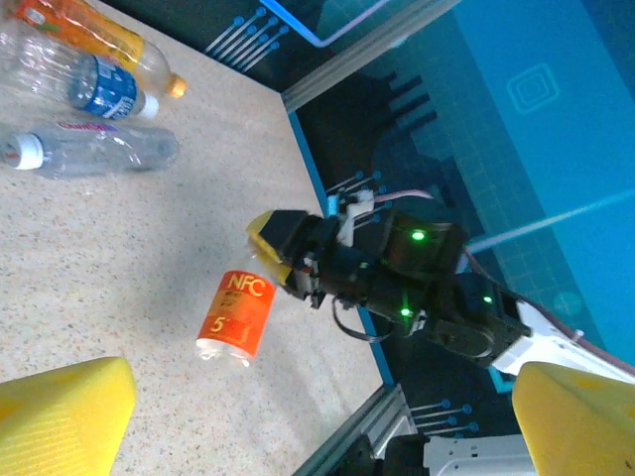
In the depth comparison of the orange-labelled plastic bottle at (235, 312) and the surface at (285, 280), the closer one is the orange-labelled plastic bottle at (235, 312).
As far as I can tell, the surface at (224, 289) is 386 mm from the camera.
Taking the surface at (34, 421) as the reference, the surface at (622, 339) is farther away by 592 mm.
The surface at (434, 87) and the orange-labelled plastic bottle at (235, 312) are 672 mm apart.
The estimated distance from the surface at (224, 289) to the surface at (622, 339) is 684 mm.
The surface at (80, 195) has a depth from the camera of 409 mm.
The 3D distance between the surface at (34, 421) and the surface at (80, 195) comes to 408 mm.
As the crow flies, the surface at (285, 280) to the surface at (244, 184) is 284 mm.
